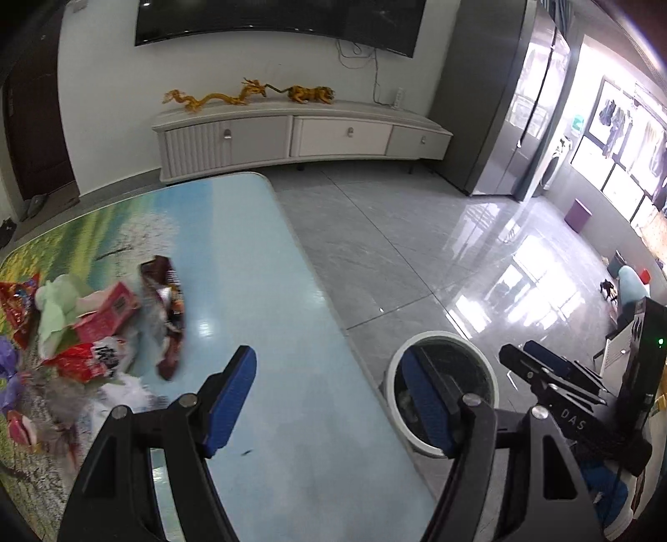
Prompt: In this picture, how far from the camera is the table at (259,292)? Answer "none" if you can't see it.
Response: approx. 22.9cm

